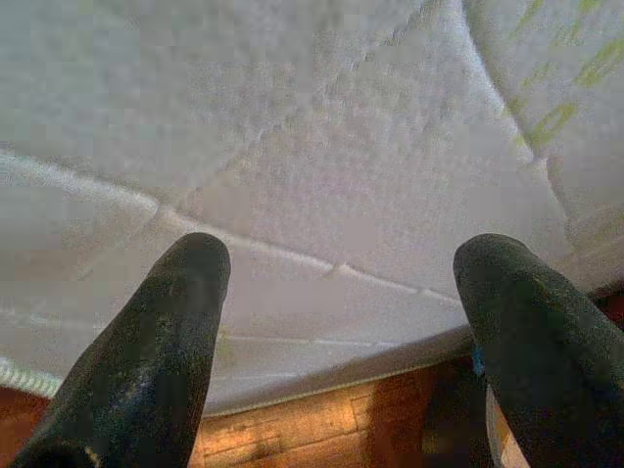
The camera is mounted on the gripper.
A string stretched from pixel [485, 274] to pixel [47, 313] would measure twenty centimetres.
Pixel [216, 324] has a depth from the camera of nine centimetres.
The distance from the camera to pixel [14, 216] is thirteen centimetres.
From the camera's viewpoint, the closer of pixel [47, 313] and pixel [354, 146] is pixel [354, 146].
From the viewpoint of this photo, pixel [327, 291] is twenty-five centimetres away.
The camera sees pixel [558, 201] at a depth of twenty-one centimetres.
